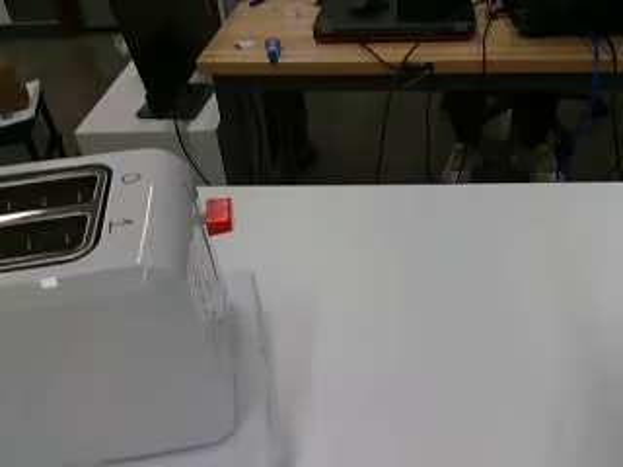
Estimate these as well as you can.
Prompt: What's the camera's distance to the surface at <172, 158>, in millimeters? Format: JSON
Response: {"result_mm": 449}

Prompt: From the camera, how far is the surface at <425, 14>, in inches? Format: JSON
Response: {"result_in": 52.7}

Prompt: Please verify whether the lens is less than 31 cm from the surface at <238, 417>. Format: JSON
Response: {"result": false}

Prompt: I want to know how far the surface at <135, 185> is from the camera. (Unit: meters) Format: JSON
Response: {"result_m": 0.413}

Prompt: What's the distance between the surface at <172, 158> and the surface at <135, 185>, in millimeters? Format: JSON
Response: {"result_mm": 46}

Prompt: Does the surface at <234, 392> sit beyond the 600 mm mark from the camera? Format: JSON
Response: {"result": false}

